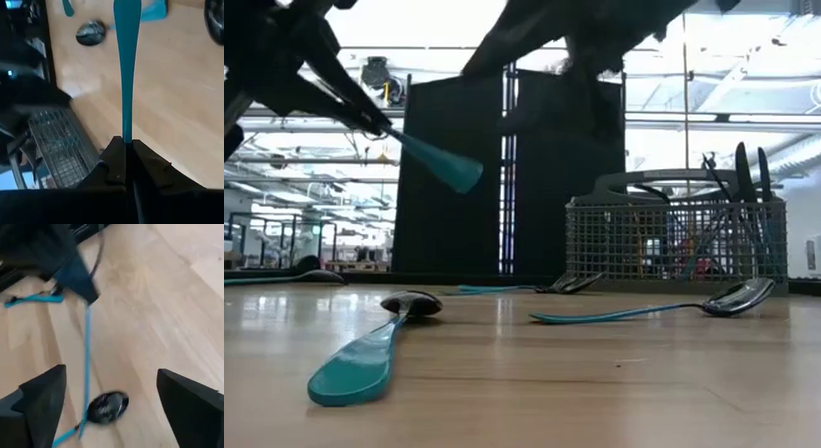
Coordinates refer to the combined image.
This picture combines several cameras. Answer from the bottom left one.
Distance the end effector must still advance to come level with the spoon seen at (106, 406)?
The spoon seen at (106, 406) is 4.0 in ahead.

